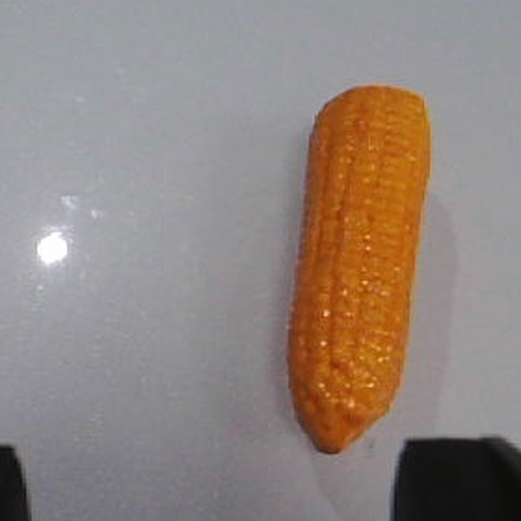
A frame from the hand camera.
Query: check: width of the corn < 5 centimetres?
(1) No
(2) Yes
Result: (2)
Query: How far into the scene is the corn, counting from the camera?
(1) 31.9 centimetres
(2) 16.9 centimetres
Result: (1)
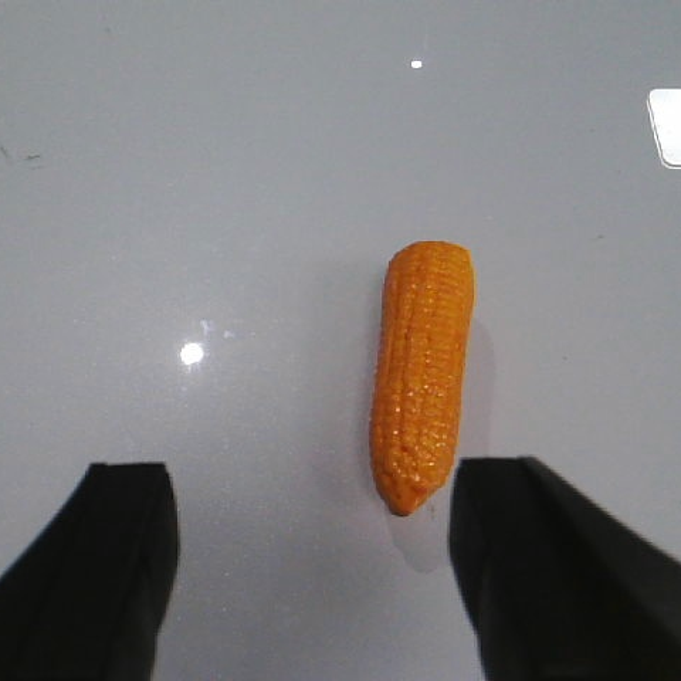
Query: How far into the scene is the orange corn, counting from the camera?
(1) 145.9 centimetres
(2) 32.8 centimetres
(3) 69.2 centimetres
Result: (2)
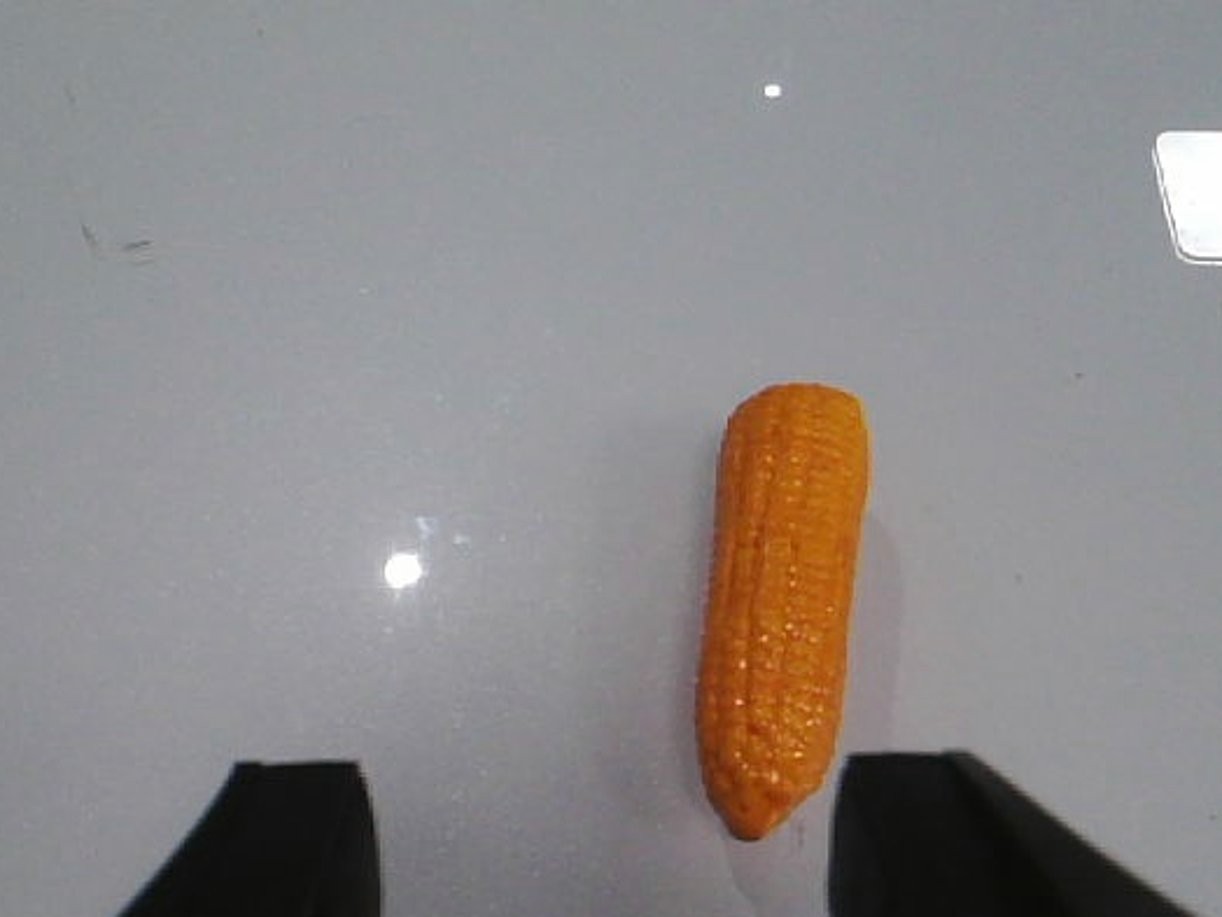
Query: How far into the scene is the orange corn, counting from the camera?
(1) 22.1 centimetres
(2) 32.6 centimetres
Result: (2)
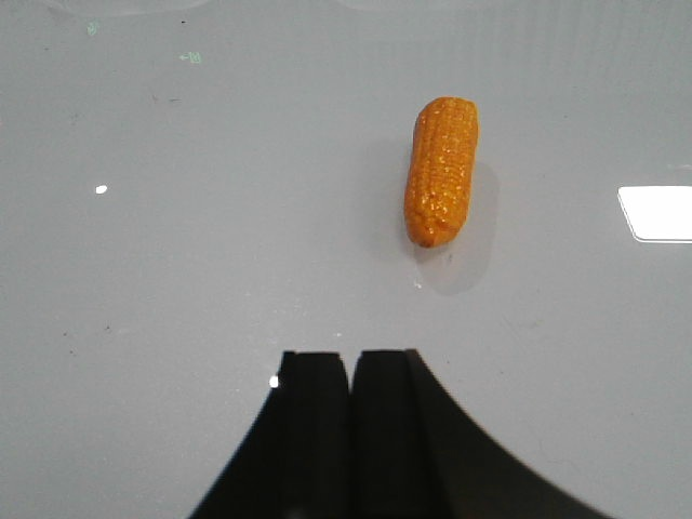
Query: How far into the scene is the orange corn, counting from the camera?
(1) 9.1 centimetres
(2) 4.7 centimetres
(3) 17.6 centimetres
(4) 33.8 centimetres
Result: (4)
